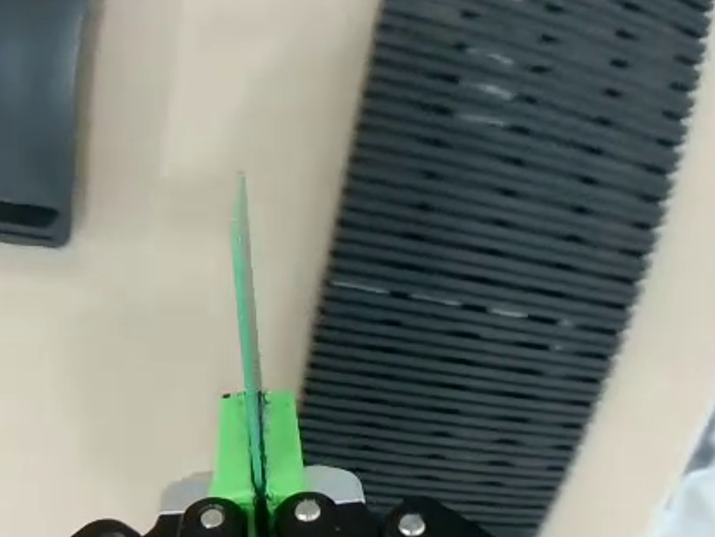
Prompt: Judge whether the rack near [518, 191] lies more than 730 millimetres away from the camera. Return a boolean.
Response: False

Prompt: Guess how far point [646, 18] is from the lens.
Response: I'd estimate 287 millimetres.

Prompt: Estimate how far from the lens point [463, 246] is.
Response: I'd estimate 318 millimetres.

